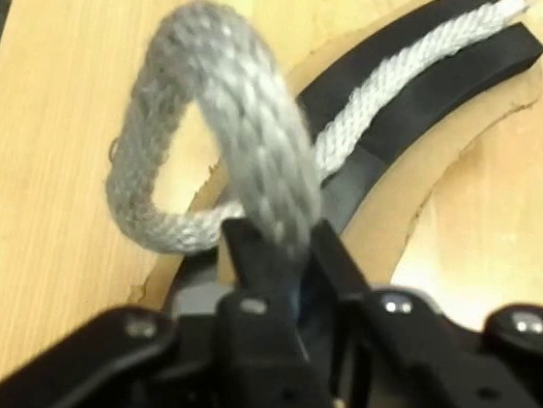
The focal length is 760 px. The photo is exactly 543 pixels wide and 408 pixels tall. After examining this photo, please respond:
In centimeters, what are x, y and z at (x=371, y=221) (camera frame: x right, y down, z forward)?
(5.4, 1.0, 43.0)

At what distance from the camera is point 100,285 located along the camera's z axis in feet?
1.39

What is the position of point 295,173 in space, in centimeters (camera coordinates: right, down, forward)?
(0.4, -0.6, 15.4)

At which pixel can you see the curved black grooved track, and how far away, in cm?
(445, 96), 46.8 cm

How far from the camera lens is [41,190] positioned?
44.7 cm

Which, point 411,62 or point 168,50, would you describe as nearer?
point 168,50

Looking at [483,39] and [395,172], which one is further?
[483,39]

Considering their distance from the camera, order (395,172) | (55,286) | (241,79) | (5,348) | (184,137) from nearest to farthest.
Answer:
(241,79) < (5,348) < (55,286) < (395,172) < (184,137)

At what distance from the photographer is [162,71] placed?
0.15 meters

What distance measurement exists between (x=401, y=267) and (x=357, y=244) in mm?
74

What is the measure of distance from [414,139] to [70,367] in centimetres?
37.2

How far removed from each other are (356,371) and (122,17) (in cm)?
44.7

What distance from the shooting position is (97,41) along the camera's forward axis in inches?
20.39

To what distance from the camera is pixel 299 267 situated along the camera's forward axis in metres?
0.16

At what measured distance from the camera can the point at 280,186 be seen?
6.00 inches

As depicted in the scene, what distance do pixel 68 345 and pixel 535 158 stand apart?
0.50m

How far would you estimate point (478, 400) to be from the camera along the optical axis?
0.324 feet

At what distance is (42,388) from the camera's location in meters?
0.10
